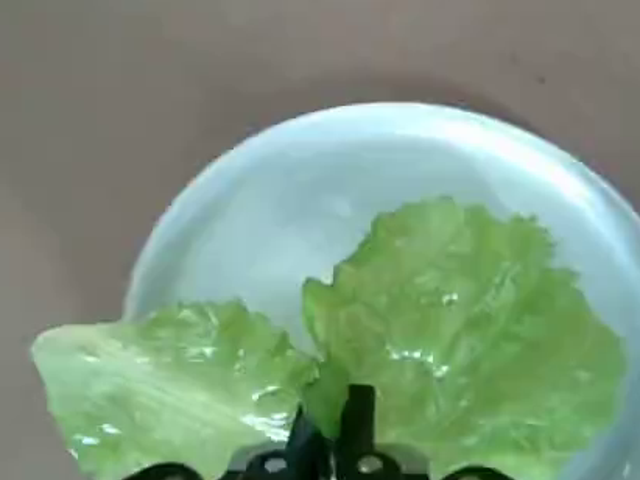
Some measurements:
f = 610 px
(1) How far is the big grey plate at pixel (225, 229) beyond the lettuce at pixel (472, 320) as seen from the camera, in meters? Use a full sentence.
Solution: Relative to the camera, the big grey plate at pixel (225, 229) is deeper than the lettuce at pixel (472, 320) by 0.053 metres.
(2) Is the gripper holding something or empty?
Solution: It seems to be holding a leaf.
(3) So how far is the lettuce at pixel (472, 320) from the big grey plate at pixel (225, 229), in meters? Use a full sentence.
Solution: The distance of the lettuce at pixel (472, 320) from the big grey plate at pixel (225, 229) is about 0.092 metres.
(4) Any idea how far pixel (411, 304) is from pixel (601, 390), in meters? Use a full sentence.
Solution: The estimated distance from pixel (601, 390) to pixel (411, 304) is 0.057 metres.
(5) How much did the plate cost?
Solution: Can't tell from the photo.
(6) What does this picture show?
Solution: A dark gripper reaches toward green lettuce leaves on a round, pale plate, which sits on a plain brownish surface.
